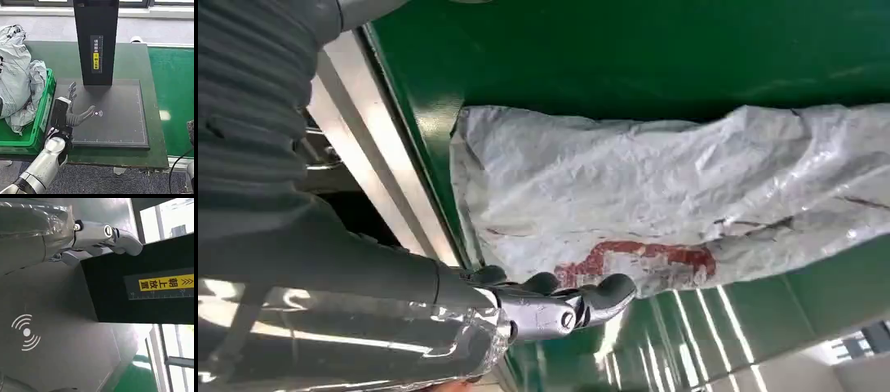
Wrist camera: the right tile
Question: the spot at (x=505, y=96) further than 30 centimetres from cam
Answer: No

